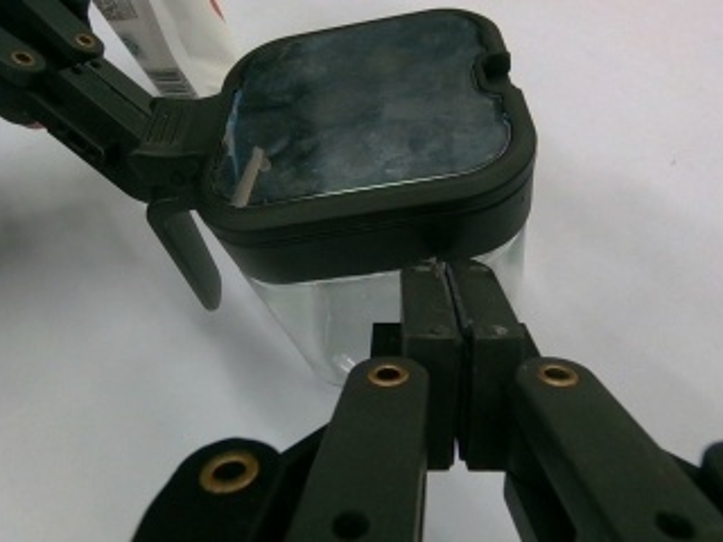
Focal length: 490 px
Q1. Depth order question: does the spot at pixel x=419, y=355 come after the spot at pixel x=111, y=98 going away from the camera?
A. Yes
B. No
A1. B

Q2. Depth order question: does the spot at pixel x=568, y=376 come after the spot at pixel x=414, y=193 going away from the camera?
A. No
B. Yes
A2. A

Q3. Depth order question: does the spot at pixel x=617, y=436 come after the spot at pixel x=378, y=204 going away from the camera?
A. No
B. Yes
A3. A

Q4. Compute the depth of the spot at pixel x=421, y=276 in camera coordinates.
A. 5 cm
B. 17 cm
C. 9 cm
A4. C

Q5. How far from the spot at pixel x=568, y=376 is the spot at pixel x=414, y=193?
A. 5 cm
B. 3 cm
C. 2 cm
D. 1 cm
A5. A

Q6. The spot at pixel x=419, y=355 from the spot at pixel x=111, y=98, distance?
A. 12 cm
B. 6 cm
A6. A

